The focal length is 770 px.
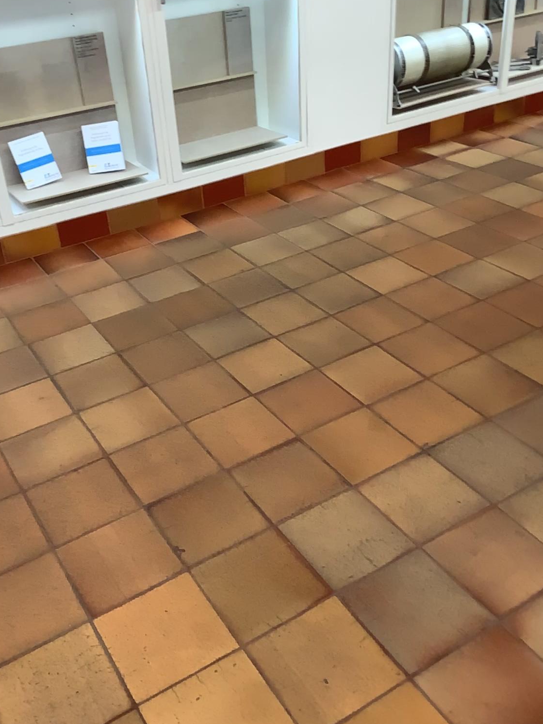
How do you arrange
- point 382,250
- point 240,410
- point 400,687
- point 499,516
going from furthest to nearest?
point 382,250 → point 240,410 → point 499,516 → point 400,687

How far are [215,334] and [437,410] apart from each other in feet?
2.80

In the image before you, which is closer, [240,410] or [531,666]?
[531,666]

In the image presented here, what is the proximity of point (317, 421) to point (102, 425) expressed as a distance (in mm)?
651

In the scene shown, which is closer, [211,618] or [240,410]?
[211,618]

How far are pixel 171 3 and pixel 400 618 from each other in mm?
3078

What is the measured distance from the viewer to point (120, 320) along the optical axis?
9.50 feet

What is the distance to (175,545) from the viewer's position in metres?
1.93

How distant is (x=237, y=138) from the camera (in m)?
4.10

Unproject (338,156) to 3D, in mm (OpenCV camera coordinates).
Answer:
(369, -1124, 4185)

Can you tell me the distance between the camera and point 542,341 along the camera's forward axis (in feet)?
8.60

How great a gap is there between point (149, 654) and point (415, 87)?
3616mm

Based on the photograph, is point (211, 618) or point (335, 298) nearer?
point (211, 618)

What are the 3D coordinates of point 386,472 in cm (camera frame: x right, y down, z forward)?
(31, 30, 213)

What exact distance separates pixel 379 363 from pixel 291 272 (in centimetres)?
75

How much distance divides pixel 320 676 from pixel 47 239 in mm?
2475

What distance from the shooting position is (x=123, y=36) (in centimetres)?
328

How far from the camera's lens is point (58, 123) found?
11.6 ft

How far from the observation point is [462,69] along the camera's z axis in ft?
15.0

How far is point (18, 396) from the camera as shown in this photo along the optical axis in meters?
2.50

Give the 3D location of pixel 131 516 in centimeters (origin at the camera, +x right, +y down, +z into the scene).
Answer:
(-36, 40, 202)

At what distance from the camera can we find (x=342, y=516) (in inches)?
78.6

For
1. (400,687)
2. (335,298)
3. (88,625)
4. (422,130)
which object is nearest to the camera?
(400,687)
